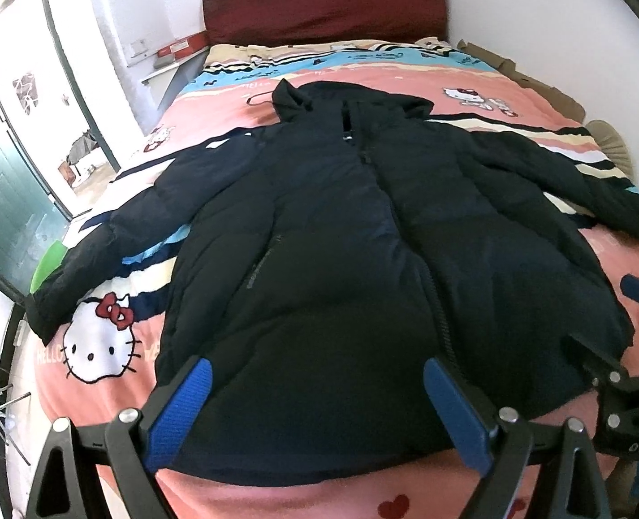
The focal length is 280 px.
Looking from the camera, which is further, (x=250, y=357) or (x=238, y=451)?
(x=250, y=357)

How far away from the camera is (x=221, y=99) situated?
0.802m

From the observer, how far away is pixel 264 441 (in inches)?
5.59

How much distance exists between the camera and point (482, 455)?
2.08 inches

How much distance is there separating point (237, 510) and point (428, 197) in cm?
38.6

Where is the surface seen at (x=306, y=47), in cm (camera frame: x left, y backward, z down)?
(6.9, -120.6, -118.8)

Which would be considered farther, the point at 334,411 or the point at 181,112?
the point at 181,112

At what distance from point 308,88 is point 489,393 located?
0.706m

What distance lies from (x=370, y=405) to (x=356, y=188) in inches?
10.71

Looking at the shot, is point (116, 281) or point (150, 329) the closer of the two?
point (150, 329)

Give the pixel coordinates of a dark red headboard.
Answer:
(321,8)

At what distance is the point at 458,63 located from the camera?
0.930 meters

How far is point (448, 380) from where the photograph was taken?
0.085 m

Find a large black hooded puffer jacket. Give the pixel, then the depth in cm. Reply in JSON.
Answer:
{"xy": [344, 255], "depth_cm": 24.0}

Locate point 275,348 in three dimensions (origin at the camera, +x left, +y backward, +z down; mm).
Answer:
(30, -181, 60)

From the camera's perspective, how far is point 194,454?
0.138 metres

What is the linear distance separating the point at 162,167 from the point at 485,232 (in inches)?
24.48

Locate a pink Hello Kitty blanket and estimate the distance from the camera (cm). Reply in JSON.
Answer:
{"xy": [98, 340], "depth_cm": 26.0}

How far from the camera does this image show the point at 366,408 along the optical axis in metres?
0.149

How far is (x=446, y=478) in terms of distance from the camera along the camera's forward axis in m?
0.143
